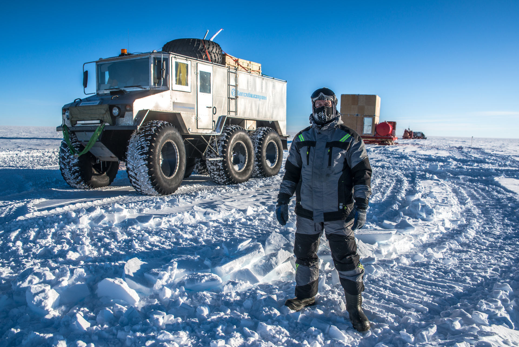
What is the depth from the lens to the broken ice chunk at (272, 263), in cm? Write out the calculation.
Edge pixels: (254, 274), (286, 250)
Real size across the line of sight ≈ 38.7 cm
Size in the image = √((286 - 254)² + (274 - 250)²) = 40 px
Focal length ≈ 340 px
Depth = focal length × real size / size in the image = 340 × 38.7 / 40 = 329.0 cm
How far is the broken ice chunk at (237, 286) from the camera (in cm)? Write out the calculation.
Edge pixels: (222, 288), (252, 285)
Real size across the line of sight ≈ 25.9 cm
Size in the image = √((252 - 222)² + (288 - 285)²) = 30 px
Depth = focal length × real size / size in the image = 340 × 25.9 / 30 = 293.5 cm
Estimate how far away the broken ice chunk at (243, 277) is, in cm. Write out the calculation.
Edge pixels: (230, 274), (259, 281)
Real size across the line of sight ≈ 27.0 cm
Size in the image = √((259 - 230)² + (281 - 274)²) = 30 px
Depth = focal length × real size / size in the image = 340 × 27.0 / 30 = 306.0 cm
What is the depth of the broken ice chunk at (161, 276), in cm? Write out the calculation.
Edge pixels: (148, 279), (176, 262)
Real size across the line of sight ≈ 28.4 cm
Size in the image = √((176 - 148)² + (279 - 262)²) = 33 px
Depth = focal length × real size / size in the image = 340 × 28.4 / 33 = 292.6 cm
